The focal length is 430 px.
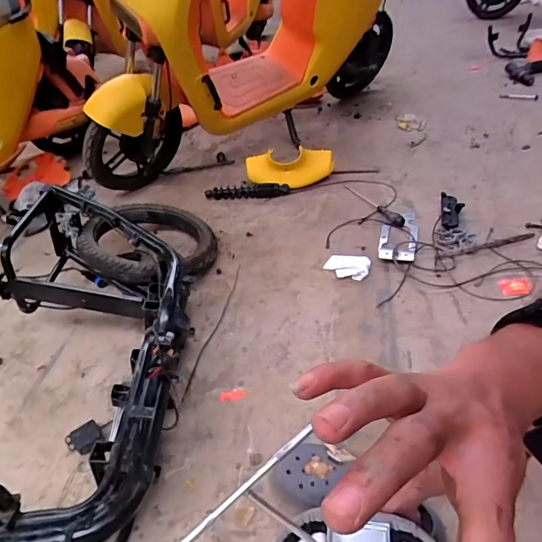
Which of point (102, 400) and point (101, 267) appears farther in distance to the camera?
point (101, 267)

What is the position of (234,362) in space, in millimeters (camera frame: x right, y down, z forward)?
(-79, 199, 939)

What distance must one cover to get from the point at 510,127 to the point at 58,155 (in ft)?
6.193

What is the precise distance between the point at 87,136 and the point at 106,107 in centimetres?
14.0

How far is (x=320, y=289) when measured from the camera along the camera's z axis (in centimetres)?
109.5

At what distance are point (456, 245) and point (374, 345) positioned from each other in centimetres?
41.3

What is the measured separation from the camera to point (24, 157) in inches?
74.11

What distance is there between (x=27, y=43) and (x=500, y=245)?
1.517 meters

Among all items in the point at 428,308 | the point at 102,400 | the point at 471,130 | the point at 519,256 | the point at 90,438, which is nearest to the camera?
the point at 90,438

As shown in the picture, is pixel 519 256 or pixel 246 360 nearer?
pixel 246 360

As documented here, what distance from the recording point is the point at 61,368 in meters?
0.993

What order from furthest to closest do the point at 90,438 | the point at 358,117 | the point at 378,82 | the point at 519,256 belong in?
the point at 378,82, the point at 358,117, the point at 519,256, the point at 90,438

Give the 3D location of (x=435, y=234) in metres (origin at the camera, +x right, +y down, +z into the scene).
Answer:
(0.456, -0.101, 1.201)

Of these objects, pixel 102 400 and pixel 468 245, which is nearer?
pixel 102 400

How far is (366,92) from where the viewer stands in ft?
7.055

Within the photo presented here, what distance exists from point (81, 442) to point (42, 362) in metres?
0.291

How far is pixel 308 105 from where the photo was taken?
2.073 metres

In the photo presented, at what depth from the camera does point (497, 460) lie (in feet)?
0.620

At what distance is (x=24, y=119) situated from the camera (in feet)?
5.038

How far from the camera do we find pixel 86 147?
135.8 centimetres

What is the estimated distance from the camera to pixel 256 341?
100.3 cm

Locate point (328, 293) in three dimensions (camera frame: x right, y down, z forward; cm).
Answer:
(14.1, 5.7, 106.7)

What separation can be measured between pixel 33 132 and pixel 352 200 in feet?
4.053
